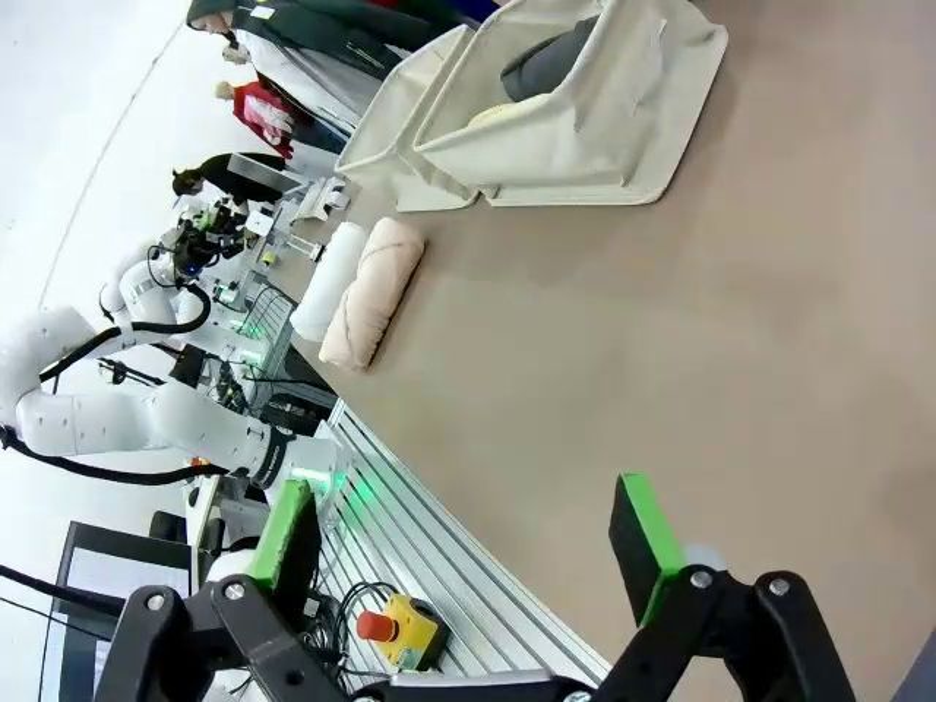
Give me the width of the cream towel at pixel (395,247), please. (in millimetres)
72 mm

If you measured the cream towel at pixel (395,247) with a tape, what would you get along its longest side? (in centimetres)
21.2 cm

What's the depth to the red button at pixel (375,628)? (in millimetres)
588 mm

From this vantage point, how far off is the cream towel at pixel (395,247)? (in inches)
26.9 in

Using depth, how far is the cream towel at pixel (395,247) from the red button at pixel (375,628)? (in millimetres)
494 mm

